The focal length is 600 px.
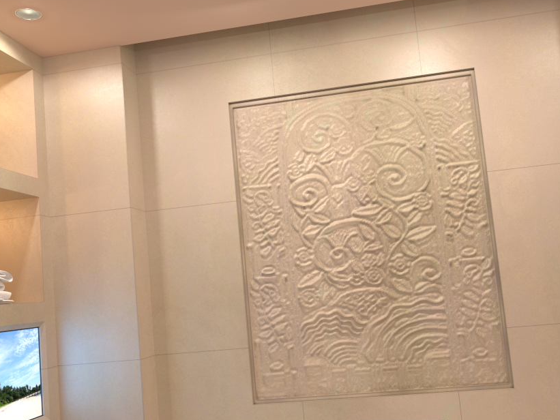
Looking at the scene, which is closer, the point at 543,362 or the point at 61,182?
the point at 543,362

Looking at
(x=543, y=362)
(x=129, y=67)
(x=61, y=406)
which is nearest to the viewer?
(x=543, y=362)

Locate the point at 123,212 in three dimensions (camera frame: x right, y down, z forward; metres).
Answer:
(-0.67, 0.01, 2.60)

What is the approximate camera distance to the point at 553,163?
2.44 meters

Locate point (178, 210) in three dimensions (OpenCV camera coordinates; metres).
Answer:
(-0.45, 0.00, 2.71)

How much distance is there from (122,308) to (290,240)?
2.51 feet

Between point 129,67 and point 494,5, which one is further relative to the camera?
point 129,67

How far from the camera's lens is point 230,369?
2.59 meters

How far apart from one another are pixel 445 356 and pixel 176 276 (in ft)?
3.94

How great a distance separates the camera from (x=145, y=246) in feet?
8.86

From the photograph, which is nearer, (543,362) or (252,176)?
(543,362)

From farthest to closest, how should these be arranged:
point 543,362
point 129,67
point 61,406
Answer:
point 129,67
point 61,406
point 543,362

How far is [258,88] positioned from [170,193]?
61 cm

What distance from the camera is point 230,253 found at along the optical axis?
2.64m

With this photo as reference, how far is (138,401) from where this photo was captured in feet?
8.17

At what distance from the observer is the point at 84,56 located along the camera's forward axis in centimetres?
272

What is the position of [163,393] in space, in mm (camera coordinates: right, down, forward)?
(-508, 802, 2627)

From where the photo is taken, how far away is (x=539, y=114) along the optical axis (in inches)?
97.2

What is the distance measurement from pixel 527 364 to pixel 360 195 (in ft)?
3.15

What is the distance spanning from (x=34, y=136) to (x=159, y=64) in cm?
64

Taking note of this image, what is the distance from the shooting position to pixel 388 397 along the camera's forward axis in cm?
245

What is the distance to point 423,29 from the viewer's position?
2602 mm

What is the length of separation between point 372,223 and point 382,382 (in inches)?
26.2
